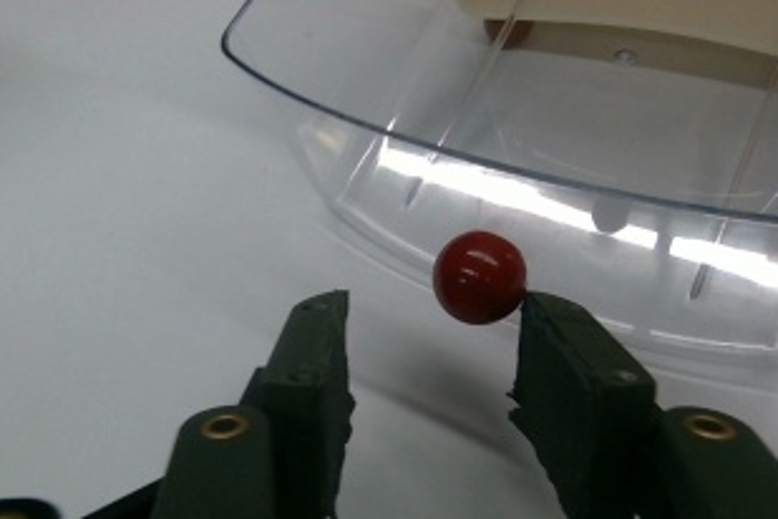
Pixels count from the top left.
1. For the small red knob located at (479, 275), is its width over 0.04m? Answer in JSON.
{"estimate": false}
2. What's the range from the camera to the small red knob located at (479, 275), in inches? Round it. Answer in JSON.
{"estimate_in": 4}
